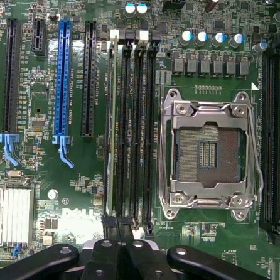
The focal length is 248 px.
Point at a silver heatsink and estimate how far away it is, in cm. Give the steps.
Location: (0, 216)
Opposite edges: (1, 245), (3, 189)
Size in the image = √((3 - 1)² + (245 - 189)²) = 56 px
True size ≈ 4.3 cm
Depth = focal length · true size / size in the image = 248 · 4.3 / 56 = 19.0 cm
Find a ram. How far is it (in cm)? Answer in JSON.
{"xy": [110, 136], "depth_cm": 18.9}
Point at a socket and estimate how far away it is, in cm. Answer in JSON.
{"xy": [210, 151], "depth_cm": 19.5}
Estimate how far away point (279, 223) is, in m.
0.19
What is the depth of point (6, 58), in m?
0.19
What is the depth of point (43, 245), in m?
0.19
